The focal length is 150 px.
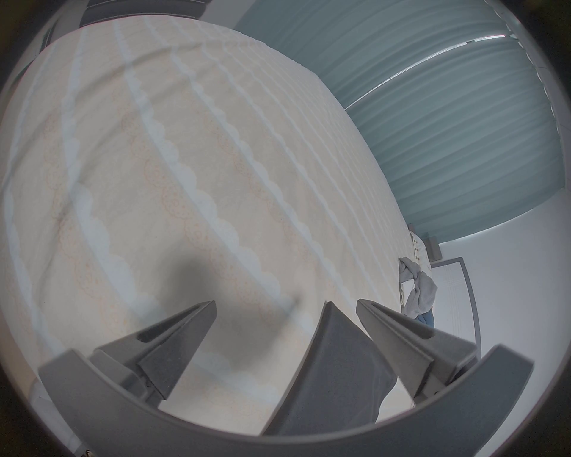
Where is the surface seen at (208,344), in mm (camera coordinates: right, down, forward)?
(-52, 78, 83)

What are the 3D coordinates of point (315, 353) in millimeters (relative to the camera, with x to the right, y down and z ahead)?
(30, 123, 125)

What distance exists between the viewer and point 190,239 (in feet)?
0.32

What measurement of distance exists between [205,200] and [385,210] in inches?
25.99

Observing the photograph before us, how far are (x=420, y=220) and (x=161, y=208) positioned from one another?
1.92 meters

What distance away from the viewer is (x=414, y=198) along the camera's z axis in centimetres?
119.1

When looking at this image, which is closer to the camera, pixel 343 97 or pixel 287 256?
pixel 287 256

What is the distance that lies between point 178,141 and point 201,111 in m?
0.06

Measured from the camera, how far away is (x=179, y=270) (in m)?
0.09

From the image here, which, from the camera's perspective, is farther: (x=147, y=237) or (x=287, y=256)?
(x=287, y=256)

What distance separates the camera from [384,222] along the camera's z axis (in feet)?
1.60

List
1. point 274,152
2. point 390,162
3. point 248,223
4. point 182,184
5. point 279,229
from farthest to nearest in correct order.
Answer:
point 390,162 > point 274,152 > point 279,229 > point 248,223 > point 182,184

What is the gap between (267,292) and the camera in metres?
0.13

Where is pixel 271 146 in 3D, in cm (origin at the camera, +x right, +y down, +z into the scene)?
(-1.7, -10.8, 18.8)

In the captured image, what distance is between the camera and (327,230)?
21.5 centimetres

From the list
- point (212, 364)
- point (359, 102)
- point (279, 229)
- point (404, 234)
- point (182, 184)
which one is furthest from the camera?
point (359, 102)

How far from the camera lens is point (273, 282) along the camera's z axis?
0.441ft

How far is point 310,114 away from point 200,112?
0.30 metres

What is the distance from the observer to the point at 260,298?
4.75 inches

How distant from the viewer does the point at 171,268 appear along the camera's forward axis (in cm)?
8.5

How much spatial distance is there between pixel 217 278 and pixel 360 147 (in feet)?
2.72

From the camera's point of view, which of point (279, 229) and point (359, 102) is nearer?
point (279, 229)

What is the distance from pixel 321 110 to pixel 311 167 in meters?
0.35
